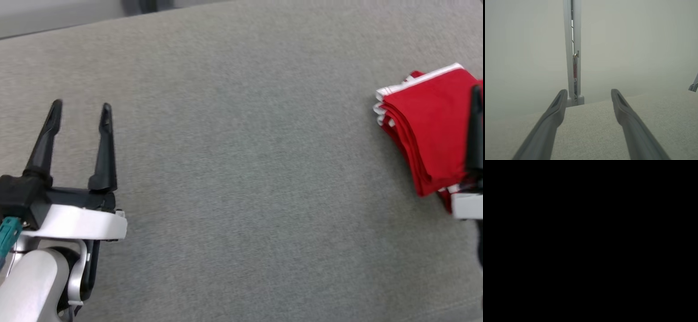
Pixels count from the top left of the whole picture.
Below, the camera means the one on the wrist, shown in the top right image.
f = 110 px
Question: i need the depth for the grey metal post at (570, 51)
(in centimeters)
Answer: Around 52.9 centimeters.

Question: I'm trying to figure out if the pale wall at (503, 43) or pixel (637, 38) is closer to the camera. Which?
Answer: The pale wall at (503, 43).

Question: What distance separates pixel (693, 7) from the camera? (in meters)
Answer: It's 0.617 meters away.

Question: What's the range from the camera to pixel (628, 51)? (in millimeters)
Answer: It's about 626 millimeters away.

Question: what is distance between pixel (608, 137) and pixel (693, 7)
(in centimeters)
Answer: Estimated: 88.2 centimeters.

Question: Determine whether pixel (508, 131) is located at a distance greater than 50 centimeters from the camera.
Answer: nope

